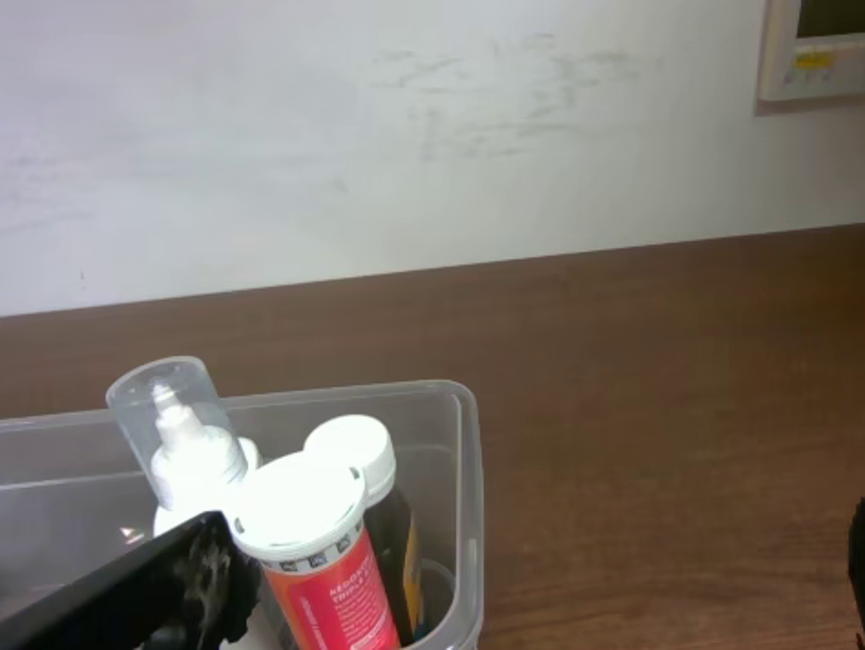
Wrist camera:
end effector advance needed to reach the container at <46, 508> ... 14 cm.
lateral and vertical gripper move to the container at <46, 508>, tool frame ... 22 cm left; 12 cm down.
